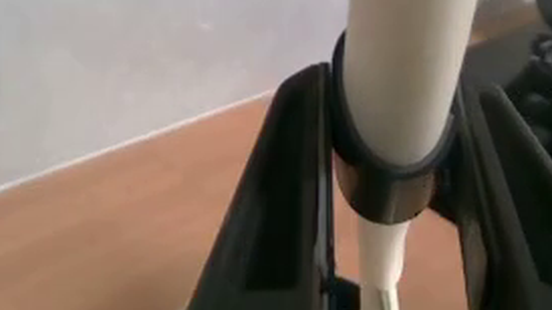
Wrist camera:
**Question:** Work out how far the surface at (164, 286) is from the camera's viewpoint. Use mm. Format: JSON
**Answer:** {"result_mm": 657}

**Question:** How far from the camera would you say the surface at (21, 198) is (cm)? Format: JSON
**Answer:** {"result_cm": 74.5}

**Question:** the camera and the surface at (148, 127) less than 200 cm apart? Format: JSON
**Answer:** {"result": true}

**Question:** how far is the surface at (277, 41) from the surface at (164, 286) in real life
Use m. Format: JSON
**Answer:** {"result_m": 0.455}

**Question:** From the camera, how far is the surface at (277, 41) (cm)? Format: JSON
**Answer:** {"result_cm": 98.3}

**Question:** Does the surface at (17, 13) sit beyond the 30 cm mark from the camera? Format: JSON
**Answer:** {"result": true}

